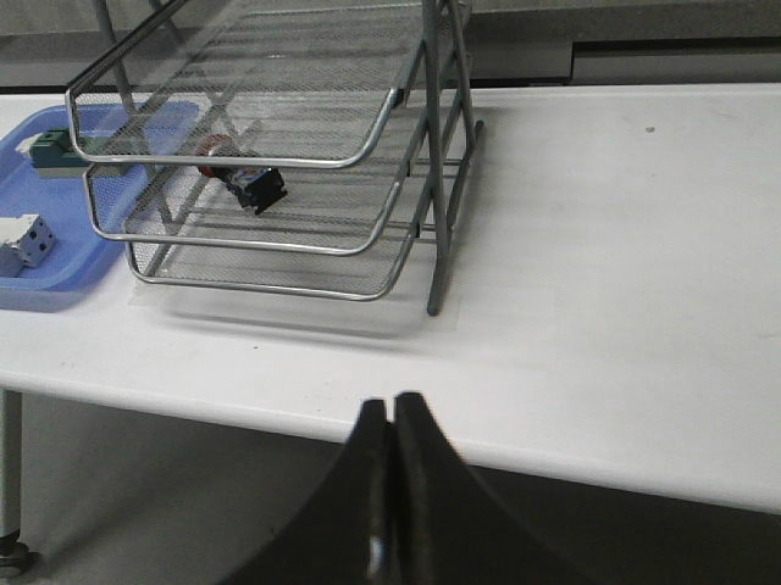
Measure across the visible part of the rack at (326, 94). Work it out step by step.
Real span ≈ 35.5 cm
Opposite edges: (83, 157), (470, 157)
Span in the image = 470 - 83 = 387 px
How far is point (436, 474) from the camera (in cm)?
8.3
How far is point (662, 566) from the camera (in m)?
0.997
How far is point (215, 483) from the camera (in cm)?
129.0
